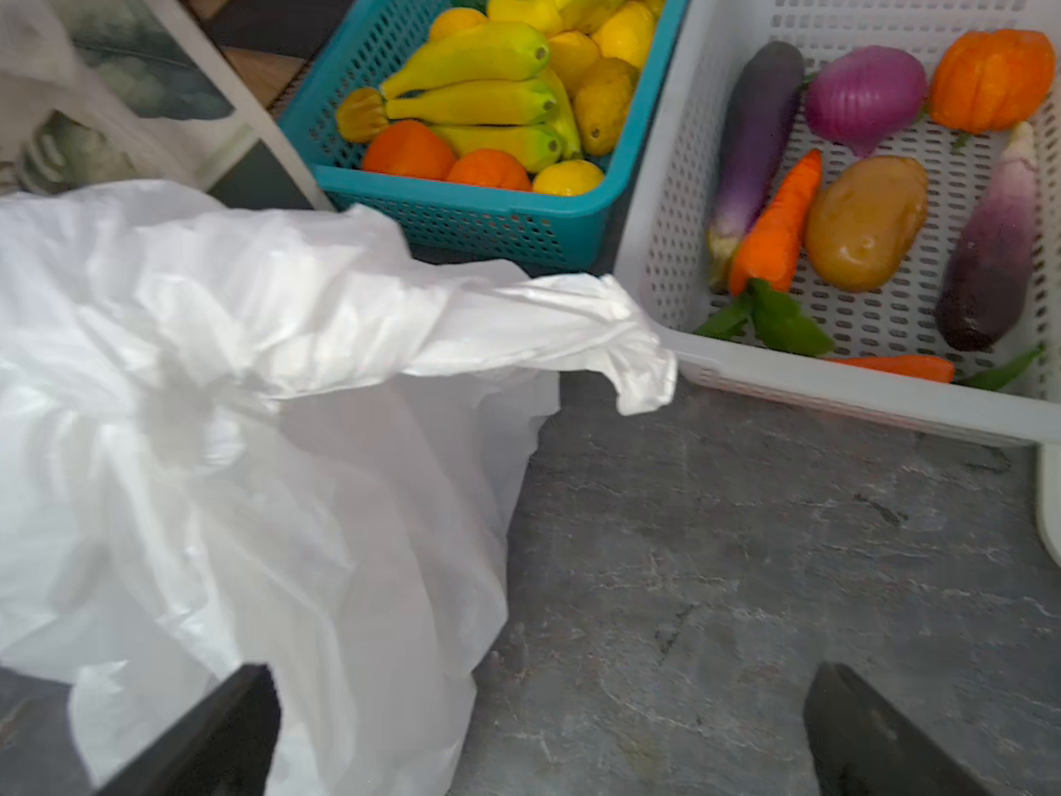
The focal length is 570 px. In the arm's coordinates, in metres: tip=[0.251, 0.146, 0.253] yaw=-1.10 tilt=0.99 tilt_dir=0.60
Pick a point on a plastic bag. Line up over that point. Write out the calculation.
Plastic bag: pixel (257, 402)
Where the gripper would land: (618, 707)
Offset right in the picture ≈ -0.071 m
Offset up in the picture ≈ 0.061 m
Picture right, in the arm's axes = (cos(yaw), sin(yaw)) = (cos(-1.10), sin(-1.10)) = (0.454, -0.891)
Picture up, in the arm's axes = (-sin(yaw), cos(yaw)) = (0.891, 0.454)
Move = offset right * picture right + offset up * picture up = -0.071 * (0.454, -0.891) + 0.061 * (0.891, 0.454) = (0.022, 0.091) m
New position = tip + move = (0.251, 0.146) + (0.022, 0.091) = (0.273, 0.237) m
Distance to move = sqrt(0.022^2 + 0.091^2) = 0.094 m
Lined up to begin with (within 0.02 m)? 0.094 >= 0.02, so no
